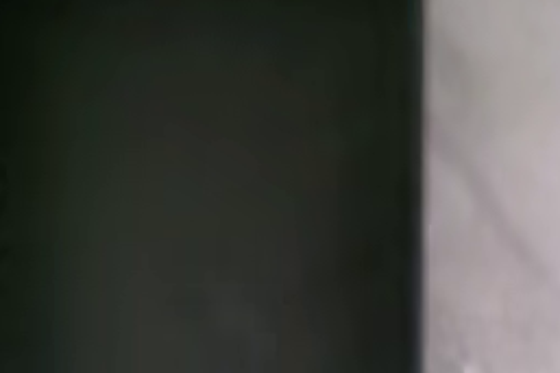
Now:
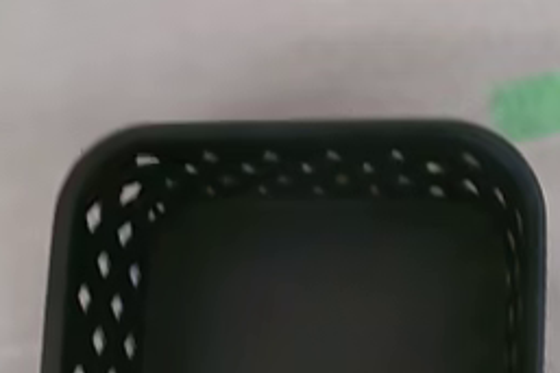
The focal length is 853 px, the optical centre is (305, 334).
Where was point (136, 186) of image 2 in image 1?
out of view
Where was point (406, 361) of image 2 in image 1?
[286, 143]
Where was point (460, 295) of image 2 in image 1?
[344, 61]
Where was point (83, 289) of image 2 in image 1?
out of view
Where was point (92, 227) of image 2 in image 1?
out of view
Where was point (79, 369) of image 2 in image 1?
out of view
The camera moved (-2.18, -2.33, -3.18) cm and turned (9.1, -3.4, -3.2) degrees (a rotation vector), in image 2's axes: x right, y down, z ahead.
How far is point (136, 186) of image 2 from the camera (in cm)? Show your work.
In image 1: out of view, so can't triangulate
Depth by eye ≈ 26.5 cm
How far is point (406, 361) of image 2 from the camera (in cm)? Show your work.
In image 1: (286, 143)
Lens distortion: small
With the camera's turn undone = (286, 143) rotated by (-9.1, 3.4, 3.2) degrees = (343, 282)
Disparity in y = 282 - 361 = -79 px
Pixels from centre = 282 - 334 = -52 px
Depth = (focal length * move down - pixels from centre * move ahead) / disparity = (853 * (-2.33) - (-52) * (-3.18)) / (-79) = (-1987.49 - 165.36) / (-79) = -2152.85 / (-79) = 27.3 cm
